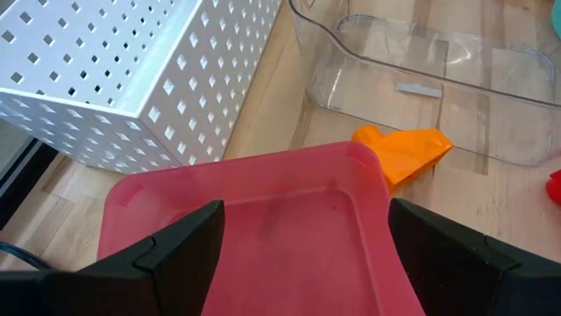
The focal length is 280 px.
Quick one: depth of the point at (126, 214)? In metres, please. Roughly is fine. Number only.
0.20
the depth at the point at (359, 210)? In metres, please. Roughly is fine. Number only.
0.24
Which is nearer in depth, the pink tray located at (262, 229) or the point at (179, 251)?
point at (179, 251)
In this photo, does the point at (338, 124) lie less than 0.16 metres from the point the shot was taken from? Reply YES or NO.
NO.
